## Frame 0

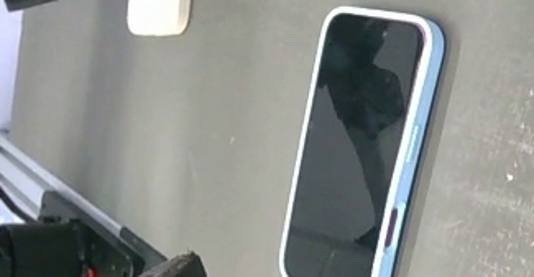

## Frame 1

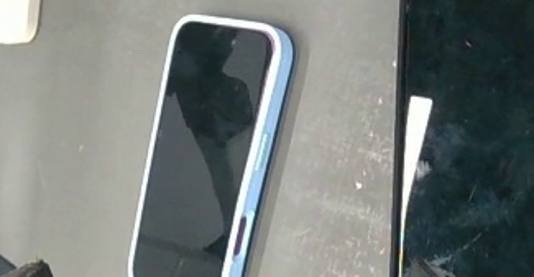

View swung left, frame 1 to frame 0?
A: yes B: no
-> A: yes
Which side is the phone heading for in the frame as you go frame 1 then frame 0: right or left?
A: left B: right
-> B: right
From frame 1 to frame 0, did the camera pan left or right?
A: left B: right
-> A: left
